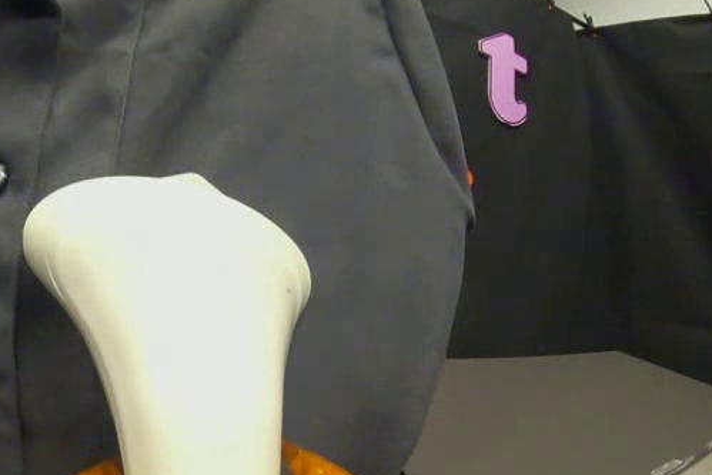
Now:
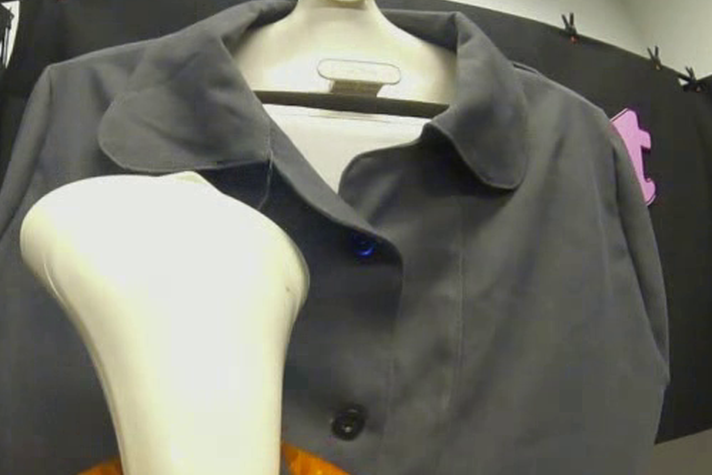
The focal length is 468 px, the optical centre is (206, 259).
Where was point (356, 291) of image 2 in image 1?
[9, 46]
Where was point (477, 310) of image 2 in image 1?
[150, 65]
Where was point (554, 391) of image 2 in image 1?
[270, 170]
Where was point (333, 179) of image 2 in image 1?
out of view
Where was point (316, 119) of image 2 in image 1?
out of view
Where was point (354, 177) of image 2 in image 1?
out of view
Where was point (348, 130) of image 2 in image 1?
out of view
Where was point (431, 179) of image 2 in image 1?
out of view
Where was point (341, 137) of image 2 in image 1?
out of view
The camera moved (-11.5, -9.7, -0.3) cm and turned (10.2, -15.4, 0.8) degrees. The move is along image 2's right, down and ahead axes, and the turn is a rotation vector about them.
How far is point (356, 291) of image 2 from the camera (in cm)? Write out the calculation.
Match in image 1: (9, 46)
Lens distortion: too large to triangulate
Depth ~ 22.6 cm
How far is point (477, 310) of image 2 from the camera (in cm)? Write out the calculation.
Match in image 1: (150, 65)
Lens distortion: too large to triangulate
Depth ~ 21.8 cm
